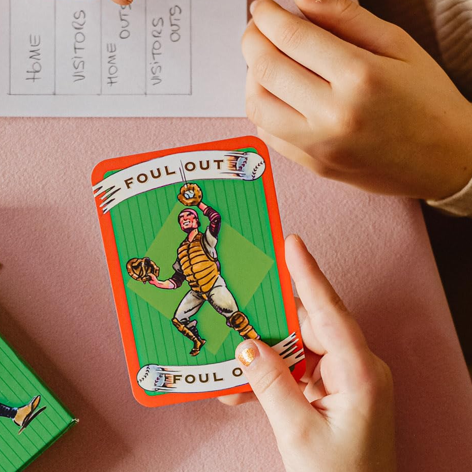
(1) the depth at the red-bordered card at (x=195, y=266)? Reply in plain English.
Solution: The depth of the red-bordered card at (x=195, y=266) is 366 mm.
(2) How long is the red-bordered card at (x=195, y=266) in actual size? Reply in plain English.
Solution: At its longest, the red-bordered card at (x=195, y=266) measures roughly 94 mm.
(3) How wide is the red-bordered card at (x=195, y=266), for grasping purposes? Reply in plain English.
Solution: The red-bordered card at (x=195, y=266) has a width of 66 mm.
